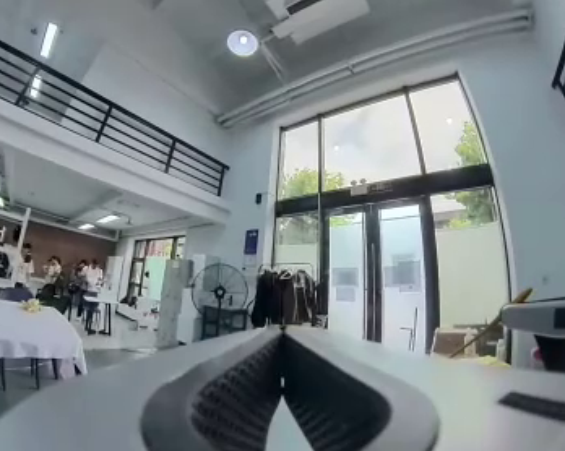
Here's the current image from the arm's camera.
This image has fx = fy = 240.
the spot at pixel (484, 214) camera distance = 9.1ft
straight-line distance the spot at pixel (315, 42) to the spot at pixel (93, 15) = 14.4ft
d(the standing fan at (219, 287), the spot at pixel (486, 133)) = 14.2ft
